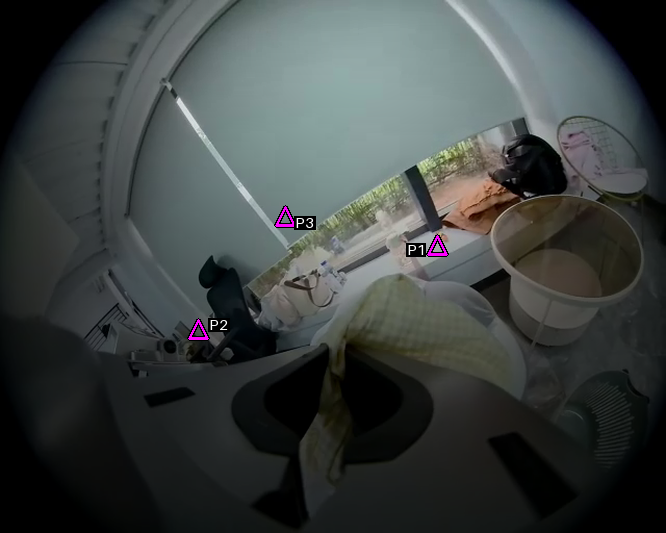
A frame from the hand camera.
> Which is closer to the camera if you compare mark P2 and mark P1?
I'd say mark P1.
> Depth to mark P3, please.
The camera is 34.1 inches from mark P3.
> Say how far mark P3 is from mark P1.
My estimate is 33.8 inches.
